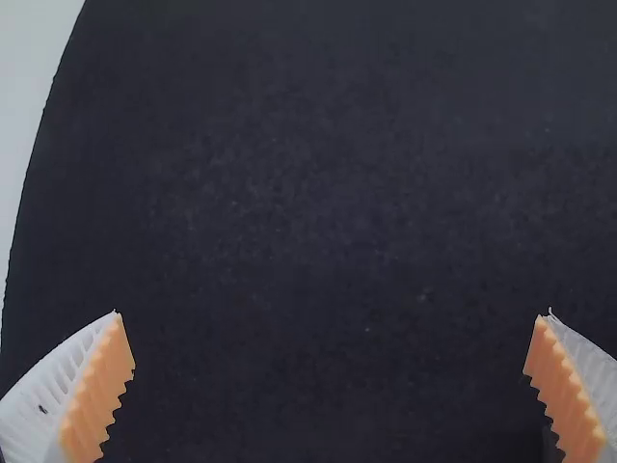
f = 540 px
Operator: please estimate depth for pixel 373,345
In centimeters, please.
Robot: 29.1 cm
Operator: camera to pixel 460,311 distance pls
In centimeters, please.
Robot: 29.7 cm
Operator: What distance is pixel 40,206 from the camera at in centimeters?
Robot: 34.7 cm
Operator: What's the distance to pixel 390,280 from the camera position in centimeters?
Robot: 30.8 cm
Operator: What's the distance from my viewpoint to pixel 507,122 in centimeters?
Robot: 35.4 cm
